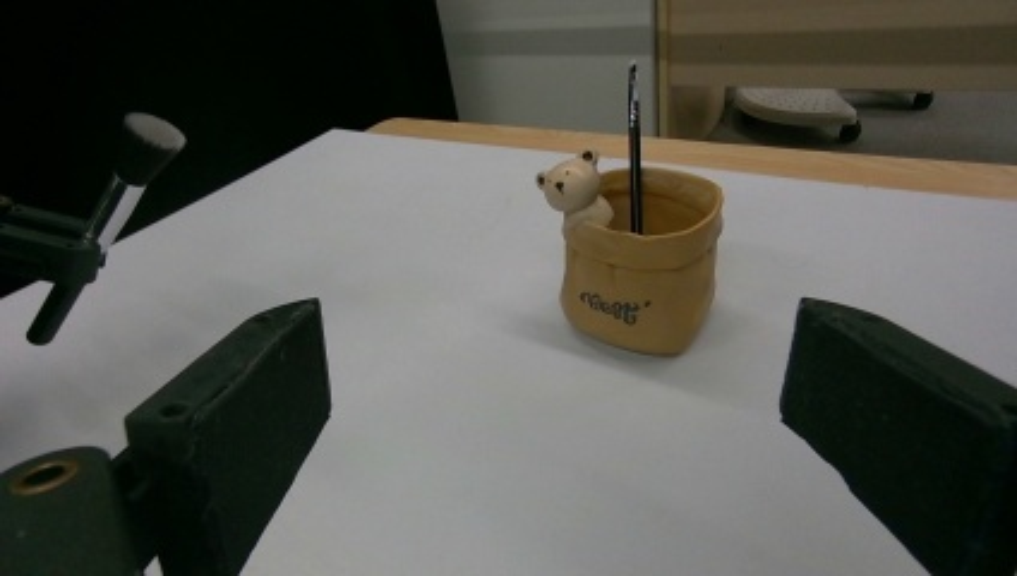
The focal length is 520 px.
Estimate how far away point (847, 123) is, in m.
1.63
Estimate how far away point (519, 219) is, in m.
0.42
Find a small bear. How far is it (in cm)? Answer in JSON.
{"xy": [569, 183], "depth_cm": 24.1}
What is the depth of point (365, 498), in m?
0.24
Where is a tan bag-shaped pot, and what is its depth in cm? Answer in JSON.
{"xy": [636, 286], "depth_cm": 24.9}
